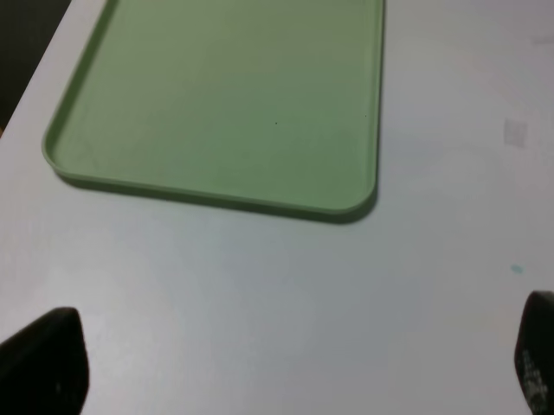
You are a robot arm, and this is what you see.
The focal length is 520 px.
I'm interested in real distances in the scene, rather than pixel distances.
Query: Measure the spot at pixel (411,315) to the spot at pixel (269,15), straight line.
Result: Around 32.4 centimetres, point to point.
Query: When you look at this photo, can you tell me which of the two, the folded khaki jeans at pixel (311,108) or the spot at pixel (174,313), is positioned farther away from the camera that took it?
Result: I can't find the folded khaki jeans in this picture.
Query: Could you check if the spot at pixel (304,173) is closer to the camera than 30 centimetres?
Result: no
